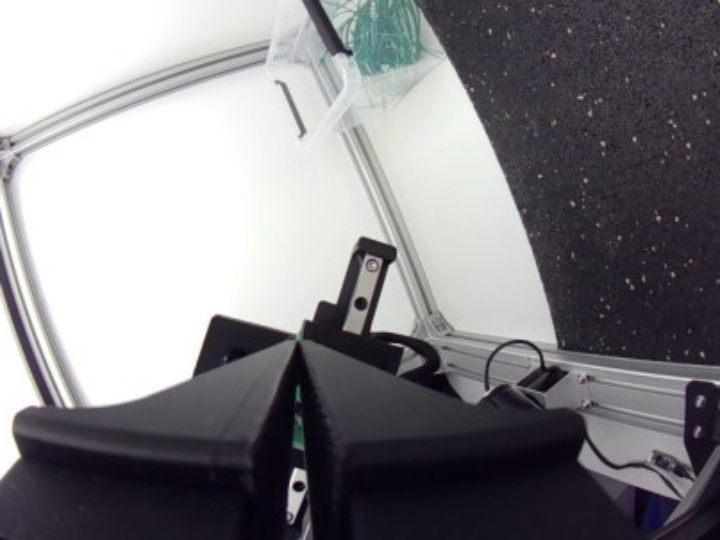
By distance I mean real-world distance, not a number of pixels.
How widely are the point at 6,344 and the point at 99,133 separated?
46.5cm

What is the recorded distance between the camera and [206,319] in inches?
28.83

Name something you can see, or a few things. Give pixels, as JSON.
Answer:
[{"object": "transparent bin", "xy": [356, 38]}]

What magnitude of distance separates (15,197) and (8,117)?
17.6 centimetres

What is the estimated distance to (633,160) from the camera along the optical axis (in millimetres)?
312

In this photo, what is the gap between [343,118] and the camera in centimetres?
61.0

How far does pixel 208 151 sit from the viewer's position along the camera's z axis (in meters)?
0.743

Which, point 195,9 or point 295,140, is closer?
point 195,9

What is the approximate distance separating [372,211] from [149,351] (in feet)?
1.754

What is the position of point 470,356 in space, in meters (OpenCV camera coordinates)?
(0.206, 0.159, 0.718)

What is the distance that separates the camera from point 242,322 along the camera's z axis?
0.212m

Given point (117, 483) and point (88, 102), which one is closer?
point (117, 483)

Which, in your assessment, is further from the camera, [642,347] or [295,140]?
[295,140]

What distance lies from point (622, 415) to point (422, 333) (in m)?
0.491

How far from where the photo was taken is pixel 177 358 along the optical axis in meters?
0.711

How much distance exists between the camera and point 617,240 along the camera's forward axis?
0.369 meters

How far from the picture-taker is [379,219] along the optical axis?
2.773 feet

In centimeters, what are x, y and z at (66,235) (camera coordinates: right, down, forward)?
(-56.8, -6.1, 64.3)
